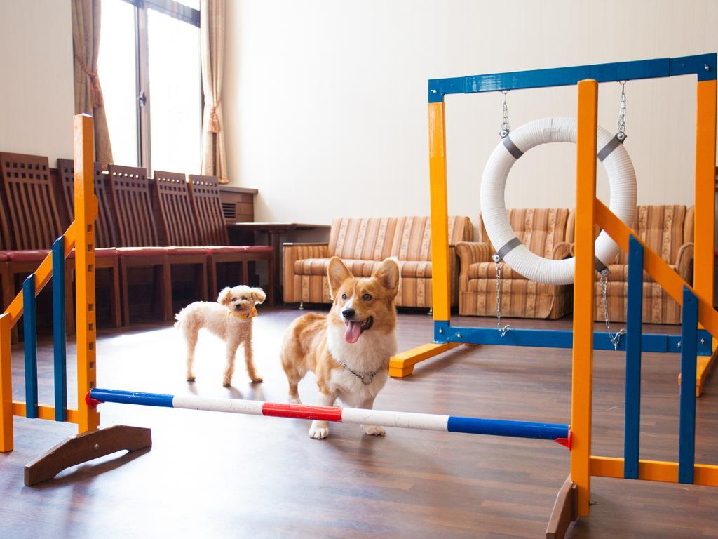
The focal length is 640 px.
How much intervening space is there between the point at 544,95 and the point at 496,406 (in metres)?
4.43

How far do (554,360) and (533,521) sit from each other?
2.38 metres

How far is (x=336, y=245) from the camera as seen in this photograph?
6.80 meters

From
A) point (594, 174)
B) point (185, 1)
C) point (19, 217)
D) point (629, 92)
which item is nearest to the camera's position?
point (594, 174)

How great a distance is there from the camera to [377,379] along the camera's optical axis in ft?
7.55

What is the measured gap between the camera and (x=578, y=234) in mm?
1586

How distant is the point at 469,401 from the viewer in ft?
9.20

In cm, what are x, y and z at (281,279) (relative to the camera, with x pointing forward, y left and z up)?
(733, 89, -12)

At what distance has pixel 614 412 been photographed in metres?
2.60

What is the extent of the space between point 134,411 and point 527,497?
160 centimetres

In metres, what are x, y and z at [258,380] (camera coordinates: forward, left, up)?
(3.21, 0.50, -0.56)

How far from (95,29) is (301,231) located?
2931mm

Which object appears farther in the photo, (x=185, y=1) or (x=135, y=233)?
(x=185, y=1)

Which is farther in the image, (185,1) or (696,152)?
(185,1)

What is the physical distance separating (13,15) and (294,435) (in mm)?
4751

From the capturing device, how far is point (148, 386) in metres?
3.04

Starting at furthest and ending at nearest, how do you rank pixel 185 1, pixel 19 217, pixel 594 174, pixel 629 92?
1. pixel 185 1
2. pixel 629 92
3. pixel 19 217
4. pixel 594 174

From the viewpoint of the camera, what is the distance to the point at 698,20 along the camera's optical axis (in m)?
5.73

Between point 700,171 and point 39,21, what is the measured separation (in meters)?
5.24

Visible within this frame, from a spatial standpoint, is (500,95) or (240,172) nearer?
(500,95)

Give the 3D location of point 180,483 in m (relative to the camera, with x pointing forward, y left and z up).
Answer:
(1.84, 0.51, -0.61)

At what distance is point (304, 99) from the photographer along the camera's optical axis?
7.41m

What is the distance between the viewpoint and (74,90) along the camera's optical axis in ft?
19.3
